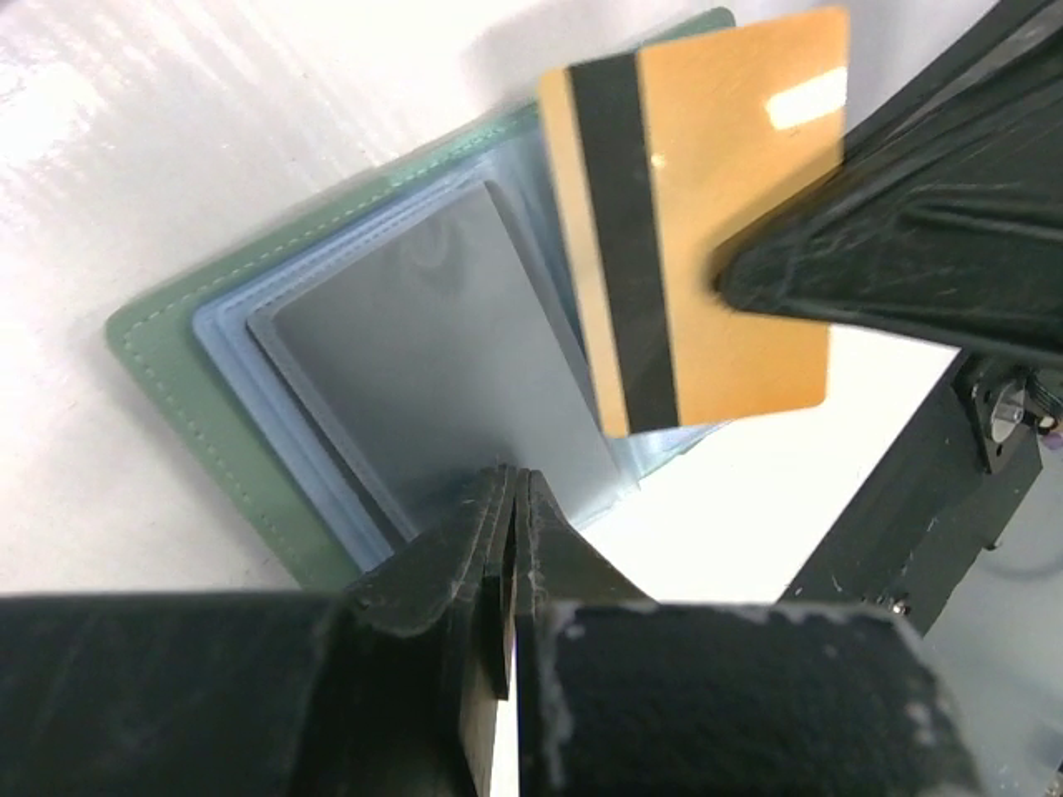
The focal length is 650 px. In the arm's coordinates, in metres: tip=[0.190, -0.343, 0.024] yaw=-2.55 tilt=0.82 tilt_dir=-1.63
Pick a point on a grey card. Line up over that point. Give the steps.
Grey card: pixel (422, 356)
Spot straight below the gripper: (495, 460)
Gap right in the image ≈ -0.020 m
Gap up in the image ≈ 0.029 m
Image right, in the arm's axes = (cos(yaw), sin(yaw)) = (cos(-2.55), sin(-2.55)) = (-0.830, -0.558)
Image up, in the arm's axes = (-sin(yaw), cos(yaw)) = (0.558, -0.830)
Move = gap right × image right + gap up × image up = -0.020 × (-0.830, -0.558) + 0.029 × (0.558, -0.830) = (0.033, -0.013) m
New position = tip + move = (0.190, -0.343) + (0.033, -0.013) = (0.223, -0.356) m
Length of the move = √(0.033² + (-0.013)²) = 0.035 m
Lined up before moving (within 0.02 m)? 0.035 ≥ 0.02, so no
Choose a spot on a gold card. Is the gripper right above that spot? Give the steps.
Gold card: pixel (685, 140)
Spot straight below the gripper: (495, 460)
Gap right in the image ≈ 0.021 m
Gap up in the image ≈ 0.071 m
Image right, in the arm's axes = (cos(yaw), sin(yaw)) = (cos(-2.55), sin(-2.55)) = (-0.830, -0.558)
Image up, in the arm's axes = (-sin(yaw), cos(yaw)) = (0.558, -0.830)
Move = gap right × image right + gap up × image up = 0.021 × (-0.830, -0.558) + 0.071 × (0.558, -0.830) = (0.022, -0.071) m
New position = tip + move = (0.190, -0.343) + (0.022, -0.071) = (0.212, -0.414) m
Length of the move = √(0.022² + (-0.071)²) = 0.074 m
Lined up (within 0.02 m)? 0.074 ≥ 0.02, so no
